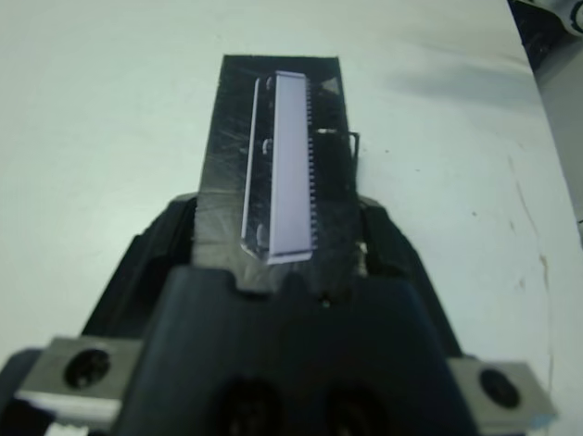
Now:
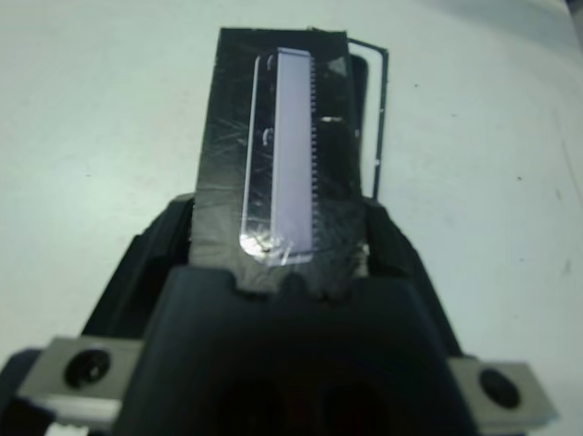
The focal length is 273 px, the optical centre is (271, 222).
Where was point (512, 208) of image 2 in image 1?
[469, 238]
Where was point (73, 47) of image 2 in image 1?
[156, 142]
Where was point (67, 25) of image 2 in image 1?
[151, 128]
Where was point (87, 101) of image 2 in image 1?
[165, 176]
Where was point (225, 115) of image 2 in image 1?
moved
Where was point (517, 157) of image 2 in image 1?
[475, 199]
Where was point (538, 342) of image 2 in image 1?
[494, 342]
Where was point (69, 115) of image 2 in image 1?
[154, 185]
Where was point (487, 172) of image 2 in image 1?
[447, 211]
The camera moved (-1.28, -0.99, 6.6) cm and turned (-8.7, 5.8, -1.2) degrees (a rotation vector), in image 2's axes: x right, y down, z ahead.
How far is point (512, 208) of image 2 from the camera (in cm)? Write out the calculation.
Match in image 1: (469, 238)
Lens distortion: small
Without the rotation = (469, 238) rotated by (8.7, -5.8, 1.2) degrees = (430, 200)
Shift in x = 430 - 512 = -82 px
Pixels from centre = 430 - 271 = 159 px
Depth = (focal length * move right - pixels from centre * move ahead) / shift = (273 * (-1.28) - 159 * 6.6) / (-82) = (-349.44 - 1049.4) / (-82) = -1398.84 / (-82) = 17.1 cm
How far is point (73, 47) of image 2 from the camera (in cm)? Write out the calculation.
Match in image 1: (156, 142)
Lens distortion: small
Without the rotation = (156, 142) rotated by (8.7, -5.8, 1.2) degrees = (116, 86)
Shift in x = 116 - 73 = 43 px
Pixels from centre = 116 - 271 = -155 px
Depth = (focal length * move right - pixels from centre * move ahead) / shift = (273 * (-1.28) - (-155) * 6.6) / 43 = (-349.44 - (-1023)) / 43 = 673.56 / 43 = 15.7 cm
